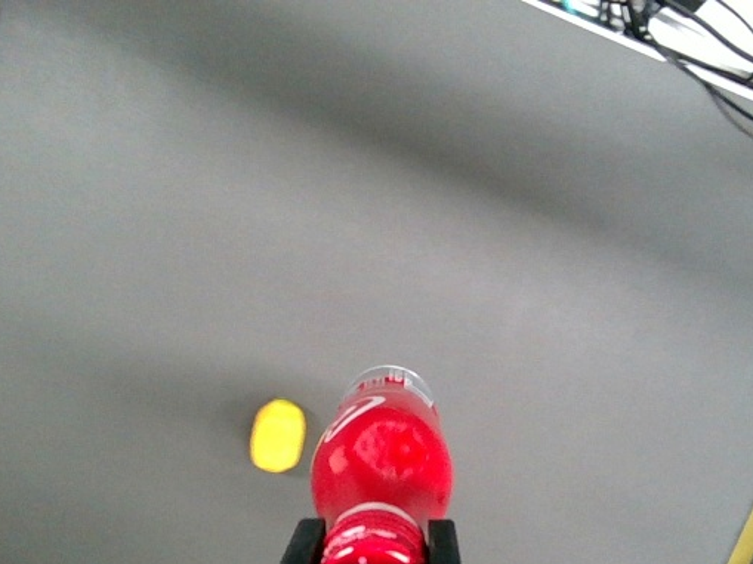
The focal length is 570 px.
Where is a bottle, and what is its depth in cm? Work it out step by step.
Pixel: (383, 474)
Endpoints: (315, 504), (448, 504)
Apparent size = 448 - 315 = 133 px
Actual size: about 4.3 cm
Depth = focal length * actual size / apparent size = 570 * 4.3 / 133 = 18.4 cm
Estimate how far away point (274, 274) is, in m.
0.615
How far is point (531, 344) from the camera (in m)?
0.634
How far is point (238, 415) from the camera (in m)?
0.634
